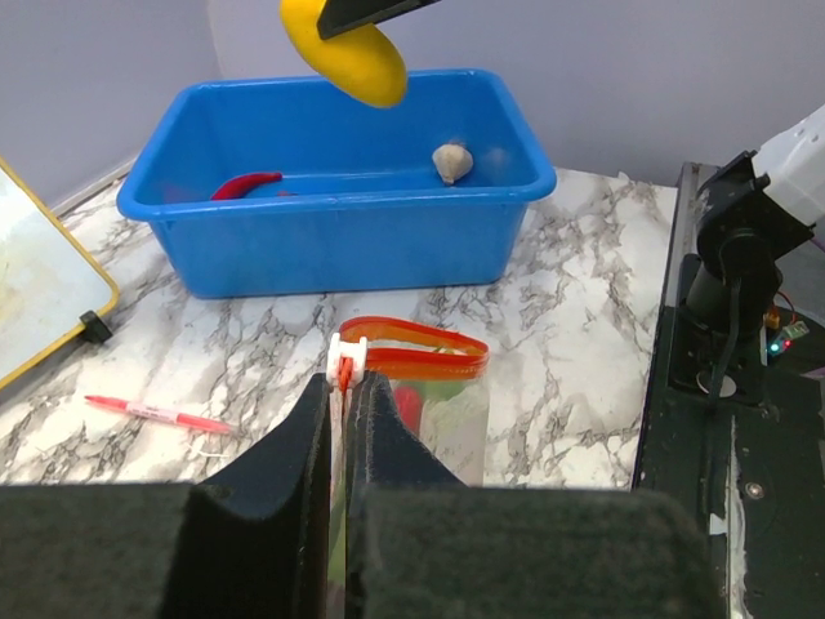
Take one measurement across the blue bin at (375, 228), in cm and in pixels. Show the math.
Real span ~ 38.7 cm
Opposite edges: (118, 194), (553, 172)
Apparent span = sqrt((553 - 118)**2 + (194 - 172)**2) = 436 px
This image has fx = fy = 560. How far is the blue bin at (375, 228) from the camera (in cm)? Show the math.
Distance = focal length * real span / apparent span = 560 * 38.7 / 436 = 49.7 cm
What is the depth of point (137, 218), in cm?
47.3
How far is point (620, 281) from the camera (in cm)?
57.6
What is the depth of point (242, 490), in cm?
7.4
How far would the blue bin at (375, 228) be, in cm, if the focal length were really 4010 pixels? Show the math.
Distance = focal length * real span / apparent span = 4010 * 38.7 / 436 = 355.9 cm
